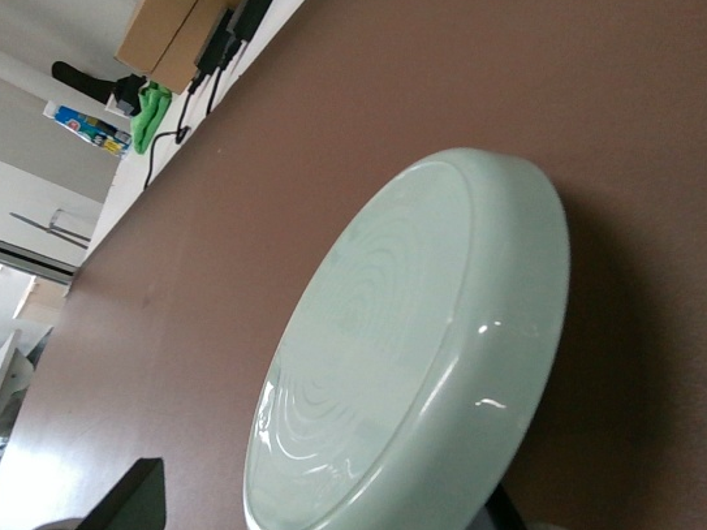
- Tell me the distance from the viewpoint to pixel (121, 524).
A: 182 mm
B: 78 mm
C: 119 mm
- C
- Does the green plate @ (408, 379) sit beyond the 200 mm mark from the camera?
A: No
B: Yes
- A
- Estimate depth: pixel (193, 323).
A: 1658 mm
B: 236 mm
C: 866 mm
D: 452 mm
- D
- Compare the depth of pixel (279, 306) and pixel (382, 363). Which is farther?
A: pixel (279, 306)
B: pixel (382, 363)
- A
